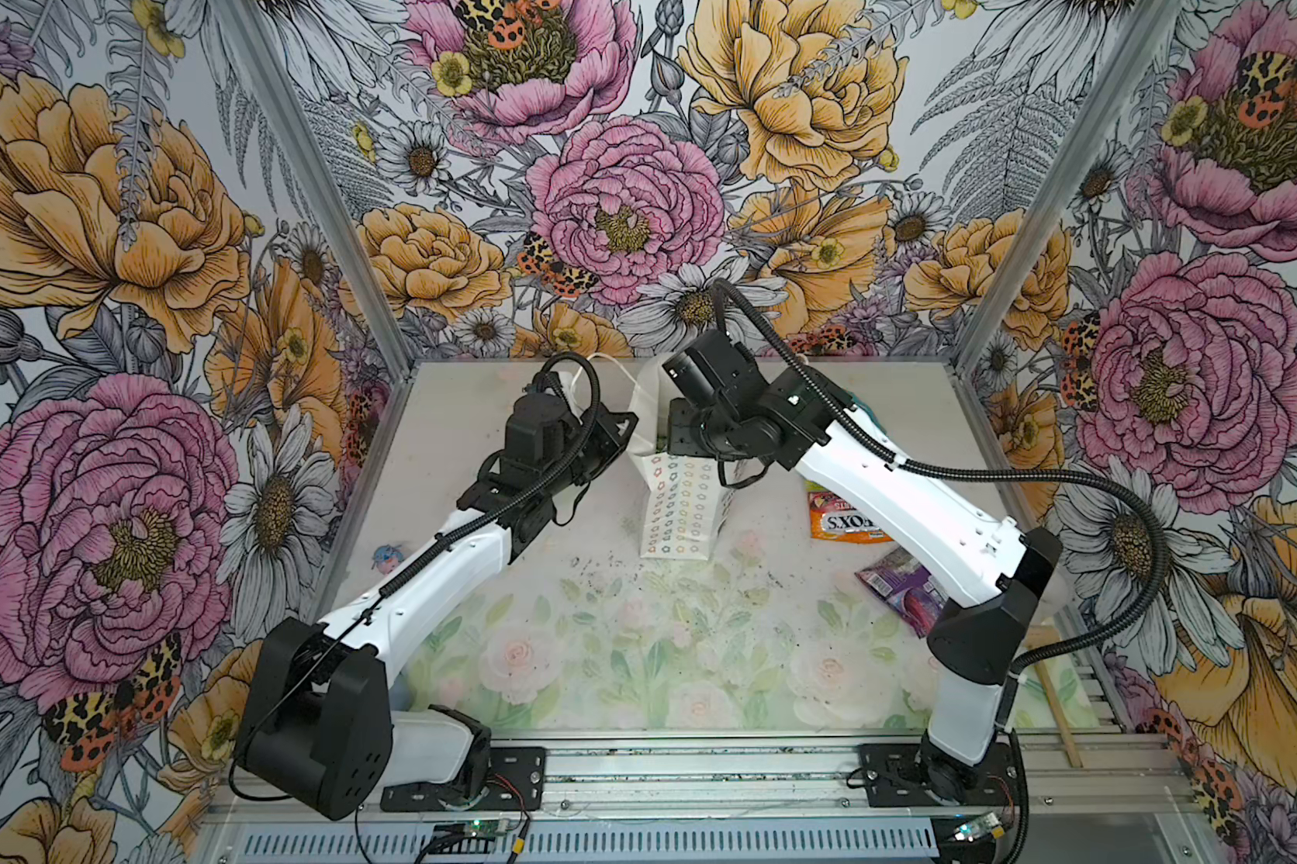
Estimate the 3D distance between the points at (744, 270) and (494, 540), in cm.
74.1
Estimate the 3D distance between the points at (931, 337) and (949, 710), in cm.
83.7
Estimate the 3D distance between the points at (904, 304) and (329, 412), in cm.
108.8
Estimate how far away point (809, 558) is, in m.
0.967
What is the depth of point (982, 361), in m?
1.227
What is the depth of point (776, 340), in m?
0.485
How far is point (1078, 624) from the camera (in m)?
0.940
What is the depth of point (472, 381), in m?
1.251
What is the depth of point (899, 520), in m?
0.482
